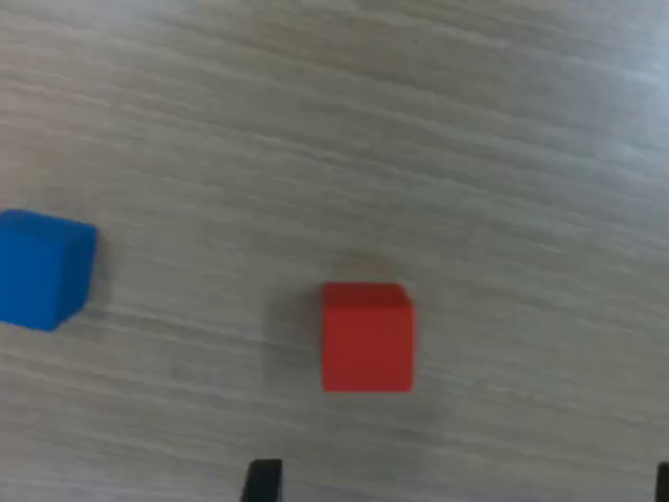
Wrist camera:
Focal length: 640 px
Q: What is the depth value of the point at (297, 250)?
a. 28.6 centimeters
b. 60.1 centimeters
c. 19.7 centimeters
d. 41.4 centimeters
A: c
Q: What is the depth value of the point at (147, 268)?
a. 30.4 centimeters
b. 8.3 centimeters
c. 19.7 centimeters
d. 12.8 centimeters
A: c
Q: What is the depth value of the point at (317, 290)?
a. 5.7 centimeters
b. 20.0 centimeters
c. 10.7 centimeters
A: b
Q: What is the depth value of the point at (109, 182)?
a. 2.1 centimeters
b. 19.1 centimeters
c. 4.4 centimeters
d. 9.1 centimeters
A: b
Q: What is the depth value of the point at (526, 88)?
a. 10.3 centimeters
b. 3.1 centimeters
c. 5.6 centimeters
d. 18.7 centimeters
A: d
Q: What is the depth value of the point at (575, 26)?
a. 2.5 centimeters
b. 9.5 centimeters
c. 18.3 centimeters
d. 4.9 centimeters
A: c
